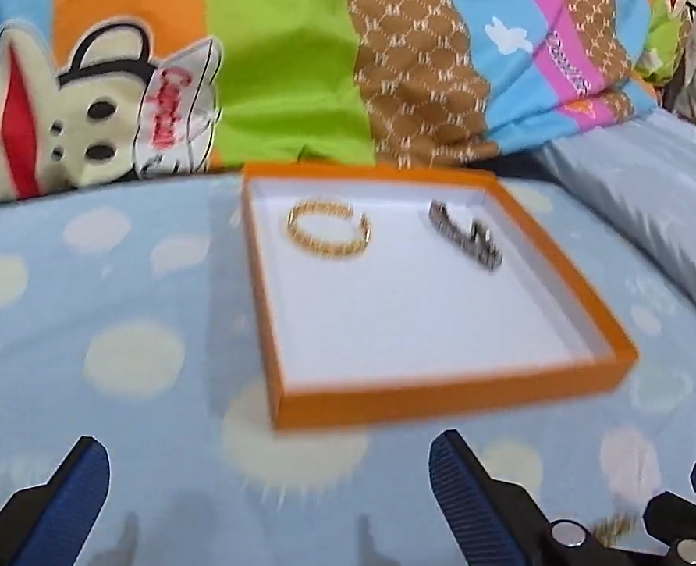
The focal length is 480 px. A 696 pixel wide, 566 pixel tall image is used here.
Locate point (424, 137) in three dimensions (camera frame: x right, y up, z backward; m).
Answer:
(0.081, 0.146, -0.469)

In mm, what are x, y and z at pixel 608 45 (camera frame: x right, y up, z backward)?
(421, 365, -604)

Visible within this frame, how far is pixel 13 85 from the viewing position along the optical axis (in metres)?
0.283

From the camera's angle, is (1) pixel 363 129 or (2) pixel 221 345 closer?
(2) pixel 221 345

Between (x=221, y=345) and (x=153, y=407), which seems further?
(x=221, y=345)

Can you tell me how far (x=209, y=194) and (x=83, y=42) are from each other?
0.168m

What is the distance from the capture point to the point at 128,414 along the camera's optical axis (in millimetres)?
189

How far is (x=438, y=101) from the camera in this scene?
443 mm

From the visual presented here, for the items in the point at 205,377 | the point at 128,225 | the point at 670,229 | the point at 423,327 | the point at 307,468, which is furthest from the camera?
the point at 670,229

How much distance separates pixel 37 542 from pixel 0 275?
0.786 ft

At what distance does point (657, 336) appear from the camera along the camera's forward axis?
30.7 centimetres

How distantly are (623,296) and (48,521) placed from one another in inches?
15.26

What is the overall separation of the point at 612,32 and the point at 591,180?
383mm

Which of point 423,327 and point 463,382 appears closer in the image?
point 463,382

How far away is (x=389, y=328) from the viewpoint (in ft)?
0.872

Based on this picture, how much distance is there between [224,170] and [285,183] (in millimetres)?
75

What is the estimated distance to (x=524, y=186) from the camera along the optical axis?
46.4cm

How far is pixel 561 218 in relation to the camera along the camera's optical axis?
42.1 centimetres

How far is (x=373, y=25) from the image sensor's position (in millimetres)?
439

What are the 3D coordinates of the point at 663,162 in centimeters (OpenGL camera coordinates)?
(41.7, 15.6, -51.3)

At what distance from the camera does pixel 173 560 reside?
14.6 cm

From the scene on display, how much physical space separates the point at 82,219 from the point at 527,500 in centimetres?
31.3

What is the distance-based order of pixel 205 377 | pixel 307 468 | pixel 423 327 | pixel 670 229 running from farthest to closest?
pixel 670 229 → pixel 423 327 → pixel 205 377 → pixel 307 468
